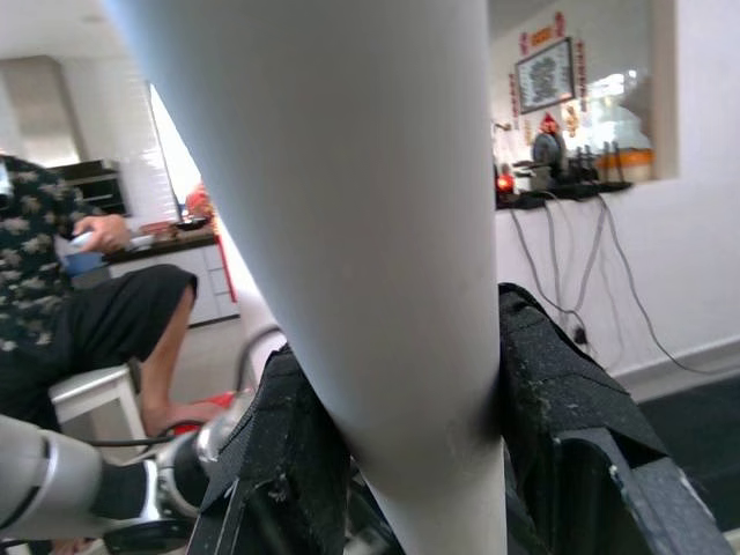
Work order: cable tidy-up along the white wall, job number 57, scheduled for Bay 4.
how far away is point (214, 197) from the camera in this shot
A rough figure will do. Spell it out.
six centimetres
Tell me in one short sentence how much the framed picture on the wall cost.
The photo doesn't show what the framed picture cost.
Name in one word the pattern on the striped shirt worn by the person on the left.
Floral
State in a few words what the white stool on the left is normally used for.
Sitting on.
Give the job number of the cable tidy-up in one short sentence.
The job number of the cable tidy-up is 57.
